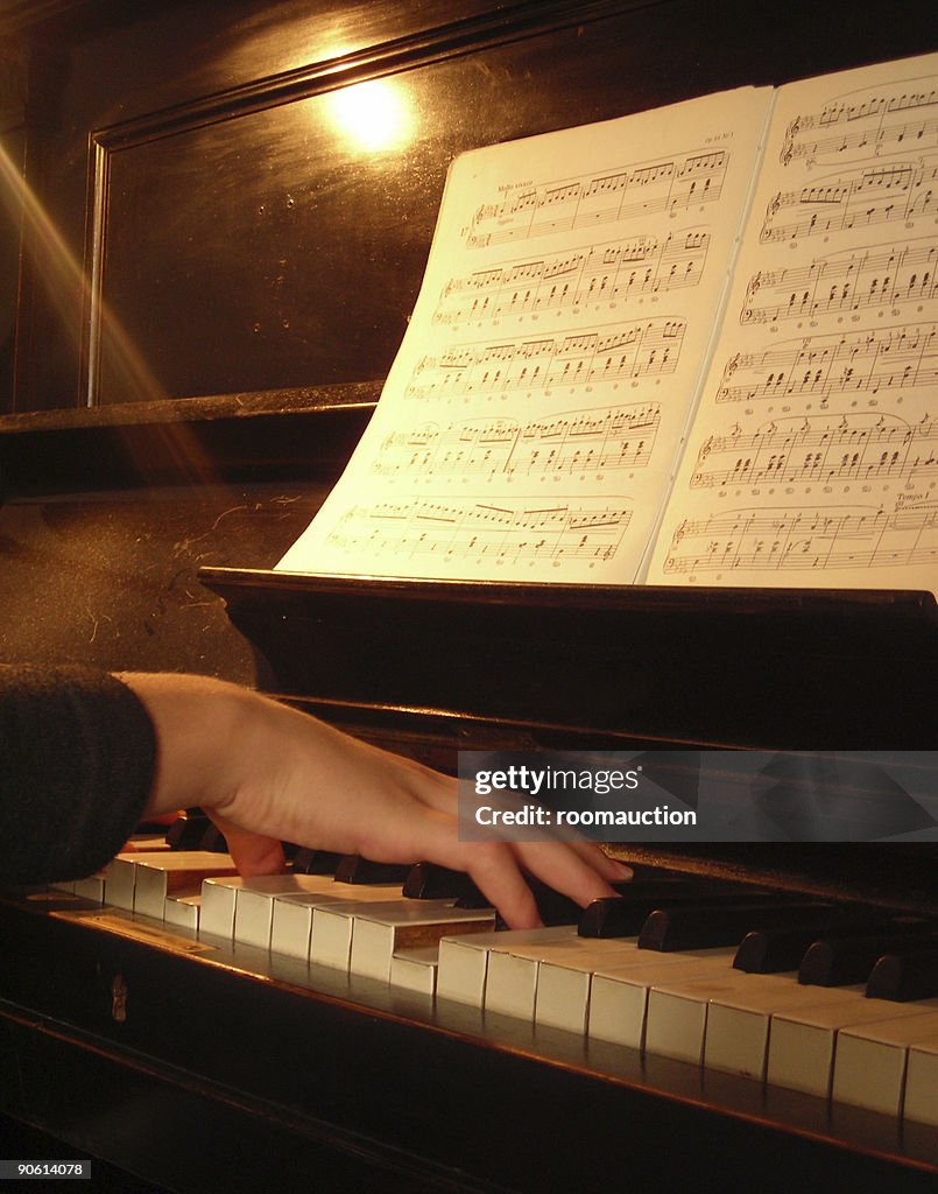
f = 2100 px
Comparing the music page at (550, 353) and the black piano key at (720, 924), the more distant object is the music page.
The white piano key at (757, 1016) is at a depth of 68.8cm.
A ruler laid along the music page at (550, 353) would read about 27.4cm.
